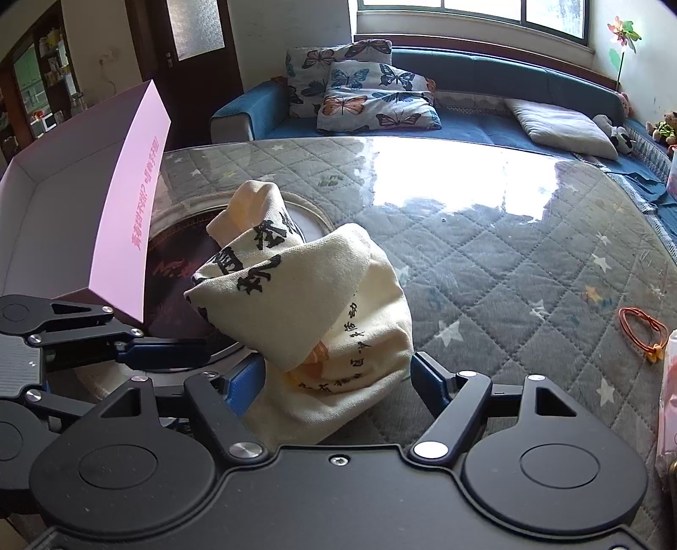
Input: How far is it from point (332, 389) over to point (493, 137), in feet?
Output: Approximately 5.2 ft.
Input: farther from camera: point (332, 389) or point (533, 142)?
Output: Point (533, 142) lies farther out.
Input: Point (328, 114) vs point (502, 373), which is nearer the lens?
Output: Closer: point (502, 373)
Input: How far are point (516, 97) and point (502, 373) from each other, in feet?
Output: It's about 6.6 ft.
